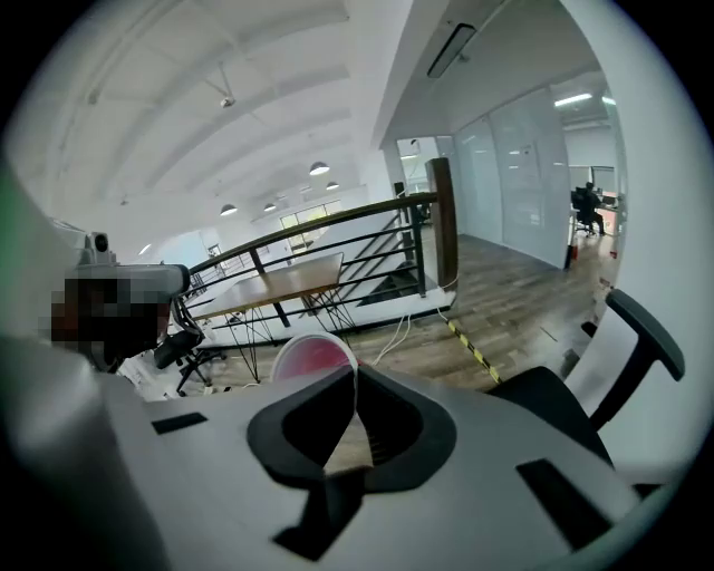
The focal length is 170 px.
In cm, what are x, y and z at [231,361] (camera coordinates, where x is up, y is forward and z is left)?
(-79.7, 145.2, 129.8)

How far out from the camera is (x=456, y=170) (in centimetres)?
302.6

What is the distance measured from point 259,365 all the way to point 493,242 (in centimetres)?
413.6

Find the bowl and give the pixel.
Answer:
(311, 354)

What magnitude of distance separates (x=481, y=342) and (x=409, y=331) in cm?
56.5

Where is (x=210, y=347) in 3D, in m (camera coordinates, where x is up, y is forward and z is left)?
(-0.750, 1.620, 1.770)

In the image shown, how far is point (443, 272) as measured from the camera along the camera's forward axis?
1443 mm

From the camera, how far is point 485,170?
2284 millimetres

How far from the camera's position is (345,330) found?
4.896 feet

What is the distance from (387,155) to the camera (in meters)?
2.990

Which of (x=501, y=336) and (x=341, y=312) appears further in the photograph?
(x=341, y=312)

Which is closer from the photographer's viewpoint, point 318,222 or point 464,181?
point 318,222

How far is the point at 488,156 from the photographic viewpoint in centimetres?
208.8

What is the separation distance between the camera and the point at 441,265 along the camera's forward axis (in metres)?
1.444

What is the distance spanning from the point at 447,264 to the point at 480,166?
2.802 m

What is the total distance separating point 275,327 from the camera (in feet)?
5.475

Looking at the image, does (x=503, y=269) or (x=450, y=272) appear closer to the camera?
(x=450, y=272)

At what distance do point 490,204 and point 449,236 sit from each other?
95.56 inches
